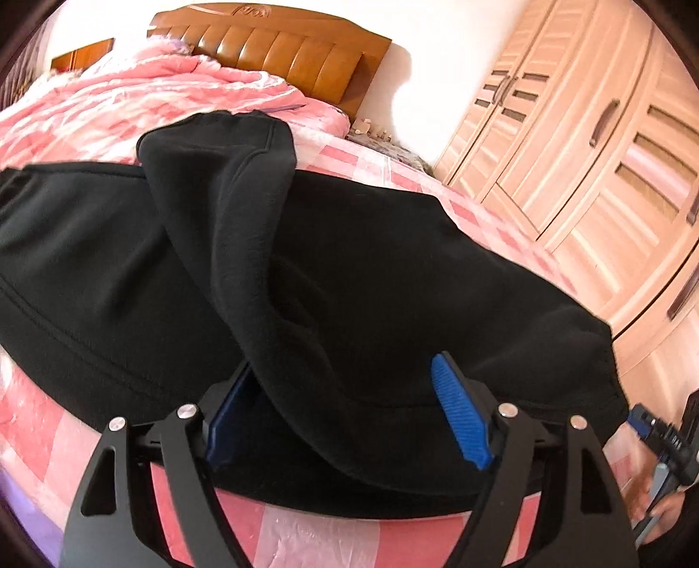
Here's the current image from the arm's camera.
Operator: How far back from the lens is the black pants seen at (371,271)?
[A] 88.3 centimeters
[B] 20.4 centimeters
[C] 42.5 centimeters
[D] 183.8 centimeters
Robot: [B]
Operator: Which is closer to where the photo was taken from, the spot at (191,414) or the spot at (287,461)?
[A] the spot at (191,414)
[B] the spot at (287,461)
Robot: [A]
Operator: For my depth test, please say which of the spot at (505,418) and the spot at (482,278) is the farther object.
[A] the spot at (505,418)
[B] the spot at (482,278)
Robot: [B]
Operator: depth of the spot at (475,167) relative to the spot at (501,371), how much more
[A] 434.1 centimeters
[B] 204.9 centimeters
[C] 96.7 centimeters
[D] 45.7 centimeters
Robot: [C]
